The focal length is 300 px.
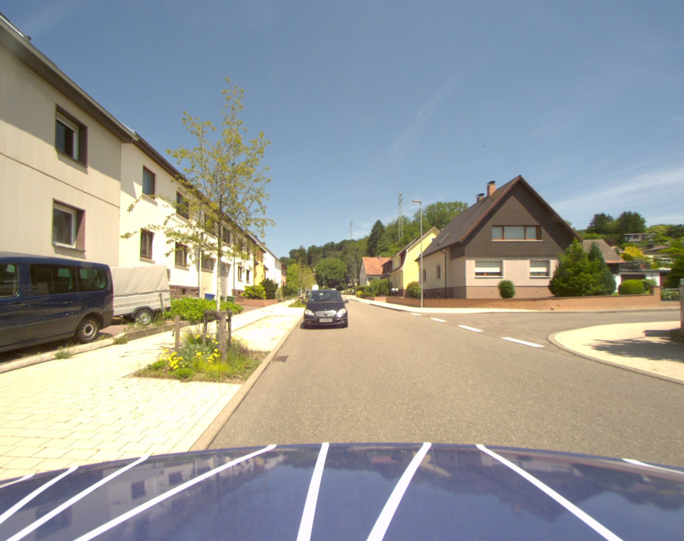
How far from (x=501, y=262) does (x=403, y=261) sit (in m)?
20.4

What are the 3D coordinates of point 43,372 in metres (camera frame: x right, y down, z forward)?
(-5.42, 1.85, 5.06)

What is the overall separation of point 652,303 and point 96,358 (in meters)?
26.1

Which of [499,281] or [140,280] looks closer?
[140,280]

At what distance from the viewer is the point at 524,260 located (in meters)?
24.5

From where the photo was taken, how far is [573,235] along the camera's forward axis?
24359 mm

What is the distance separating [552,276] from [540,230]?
372 cm

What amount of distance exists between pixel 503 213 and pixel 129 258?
25059mm

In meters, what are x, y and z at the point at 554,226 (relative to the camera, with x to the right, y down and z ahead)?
(16.47, -3.27, 24.70)

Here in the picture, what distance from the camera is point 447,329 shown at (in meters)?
12.1

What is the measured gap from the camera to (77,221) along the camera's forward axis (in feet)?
31.3

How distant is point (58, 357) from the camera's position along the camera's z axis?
5.58 meters

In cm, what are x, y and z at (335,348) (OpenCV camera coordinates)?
(-19, 221, 833)

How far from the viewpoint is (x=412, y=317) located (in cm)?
1713

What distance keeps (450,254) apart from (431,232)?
58.7ft

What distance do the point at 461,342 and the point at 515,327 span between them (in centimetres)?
453

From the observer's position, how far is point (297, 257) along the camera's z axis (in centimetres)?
3061

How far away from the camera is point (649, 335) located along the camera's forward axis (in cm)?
946

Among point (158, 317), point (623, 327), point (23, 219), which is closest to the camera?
point (23, 219)

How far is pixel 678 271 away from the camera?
6.84 meters

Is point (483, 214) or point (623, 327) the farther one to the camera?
point (483, 214)

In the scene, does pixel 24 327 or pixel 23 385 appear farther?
pixel 24 327

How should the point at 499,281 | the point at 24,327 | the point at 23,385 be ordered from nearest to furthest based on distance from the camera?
the point at 23,385
the point at 24,327
the point at 499,281
